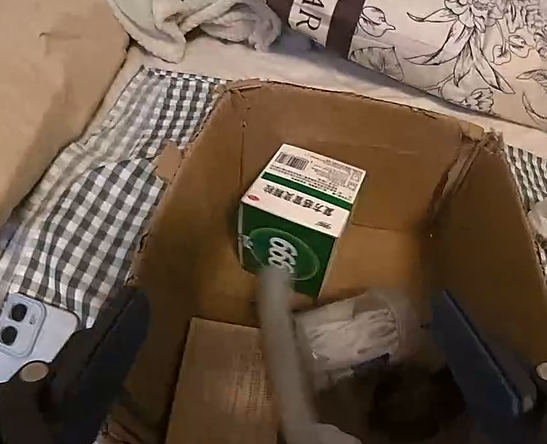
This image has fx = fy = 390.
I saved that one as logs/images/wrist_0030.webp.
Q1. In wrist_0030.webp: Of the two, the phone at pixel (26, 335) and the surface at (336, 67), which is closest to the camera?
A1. the phone at pixel (26, 335)

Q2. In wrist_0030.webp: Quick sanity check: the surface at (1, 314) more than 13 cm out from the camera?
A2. yep

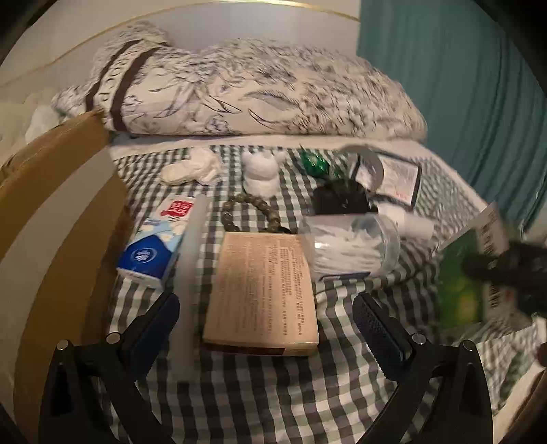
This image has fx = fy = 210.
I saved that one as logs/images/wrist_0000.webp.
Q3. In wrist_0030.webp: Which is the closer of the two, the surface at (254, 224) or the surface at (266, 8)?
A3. the surface at (254, 224)

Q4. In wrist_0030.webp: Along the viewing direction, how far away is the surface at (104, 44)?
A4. 48.6 cm

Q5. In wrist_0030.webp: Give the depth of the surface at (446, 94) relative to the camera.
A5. 52.9 cm

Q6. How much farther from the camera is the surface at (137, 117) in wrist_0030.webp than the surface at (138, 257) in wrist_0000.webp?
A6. 29.9 cm

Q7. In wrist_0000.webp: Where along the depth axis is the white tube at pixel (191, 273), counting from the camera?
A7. 18.7 cm

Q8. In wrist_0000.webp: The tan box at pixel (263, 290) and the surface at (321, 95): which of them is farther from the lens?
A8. the surface at (321, 95)

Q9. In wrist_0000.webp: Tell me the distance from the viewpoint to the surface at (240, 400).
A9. 11.5 cm

